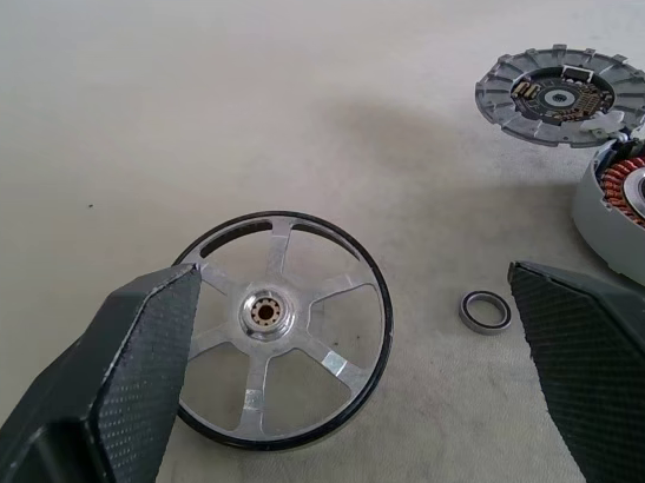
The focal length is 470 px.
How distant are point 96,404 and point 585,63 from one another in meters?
0.309

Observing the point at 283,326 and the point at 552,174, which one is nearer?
the point at 283,326

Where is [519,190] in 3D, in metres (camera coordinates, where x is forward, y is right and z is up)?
(0.248, 0.103, 0.027)

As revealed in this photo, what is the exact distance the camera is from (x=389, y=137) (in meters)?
0.279

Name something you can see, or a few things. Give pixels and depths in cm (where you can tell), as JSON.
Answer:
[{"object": "spoked rotor", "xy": [278, 328], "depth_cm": 15.0}, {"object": "lid", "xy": [563, 94], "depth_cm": 26.5}, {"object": "small loose washer ring", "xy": [486, 311]}]

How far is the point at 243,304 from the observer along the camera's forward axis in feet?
0.497

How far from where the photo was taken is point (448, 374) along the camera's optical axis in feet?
0.572

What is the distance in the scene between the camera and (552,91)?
268mm

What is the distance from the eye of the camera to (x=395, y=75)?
0.333 metres

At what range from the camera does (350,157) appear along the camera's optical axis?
264 mm

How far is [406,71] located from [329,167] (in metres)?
0.130

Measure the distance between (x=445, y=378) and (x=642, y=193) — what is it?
127mm

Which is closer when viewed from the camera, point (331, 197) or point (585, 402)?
point (585, 402)

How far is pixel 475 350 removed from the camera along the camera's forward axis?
182 mm

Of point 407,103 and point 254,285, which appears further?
point 407,103

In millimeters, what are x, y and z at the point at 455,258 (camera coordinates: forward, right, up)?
(213, 60, -8)

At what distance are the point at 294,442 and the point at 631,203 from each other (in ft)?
0.574

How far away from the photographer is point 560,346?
0.276 feet
